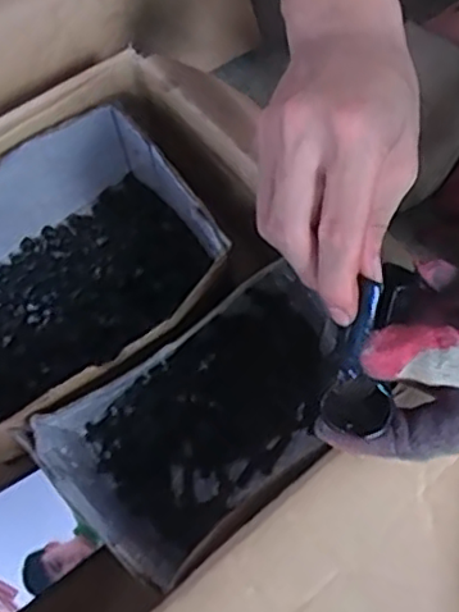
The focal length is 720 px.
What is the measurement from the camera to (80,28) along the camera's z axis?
0.53 meters

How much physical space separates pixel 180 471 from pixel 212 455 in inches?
0.96

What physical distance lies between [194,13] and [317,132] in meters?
0.32

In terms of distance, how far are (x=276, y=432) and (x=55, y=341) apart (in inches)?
6.60

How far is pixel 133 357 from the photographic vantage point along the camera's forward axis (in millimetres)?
454

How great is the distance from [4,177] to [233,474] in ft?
0.83

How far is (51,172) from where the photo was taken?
0.52 metres

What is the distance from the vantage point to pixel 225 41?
1.948 ft

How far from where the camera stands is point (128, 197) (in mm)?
574

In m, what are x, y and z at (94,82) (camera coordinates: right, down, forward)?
(-0.090, -0.151, 0.486)

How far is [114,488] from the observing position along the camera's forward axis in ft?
1.69

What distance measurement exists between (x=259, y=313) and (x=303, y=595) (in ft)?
0.72

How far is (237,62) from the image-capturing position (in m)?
0.62

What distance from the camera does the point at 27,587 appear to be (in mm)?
448

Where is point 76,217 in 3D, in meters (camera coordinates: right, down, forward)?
(-0.117, -0.070, 0.572)

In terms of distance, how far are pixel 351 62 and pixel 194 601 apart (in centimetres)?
26.8

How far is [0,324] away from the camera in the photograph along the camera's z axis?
545mm

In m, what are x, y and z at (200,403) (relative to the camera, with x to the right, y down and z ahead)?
(-0.019, 0.069, 0.530)
